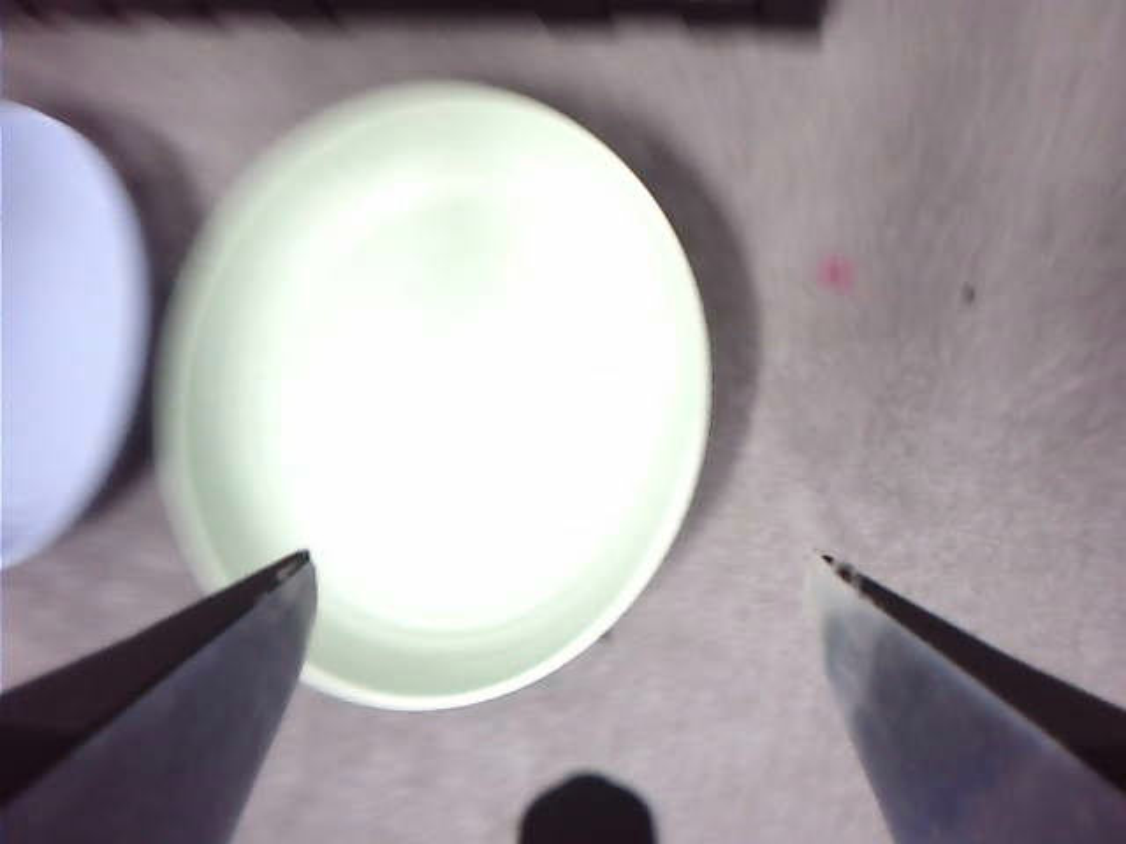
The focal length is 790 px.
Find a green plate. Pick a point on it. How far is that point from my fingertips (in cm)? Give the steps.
Where the fingertips would meet: at (576, 572), depth ≈ 13.4 cm
Green plate: at (431, 389), depth ≈ 28.4 cm
Ahead = object depth − fingertip depth = 28.4 − 13.4 = 15.0 cm
Right of the fingertips ≈ -5.2 cm
Down from the fingertips ≈ -3.7 cm
Distance = √(ahead² + right² + down²) = √(15.0² + (-5.2)² + (-3.7)²) = 16.3 cm
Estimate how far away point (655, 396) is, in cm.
25.5
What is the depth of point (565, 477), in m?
0.264
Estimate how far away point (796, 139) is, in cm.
24.5
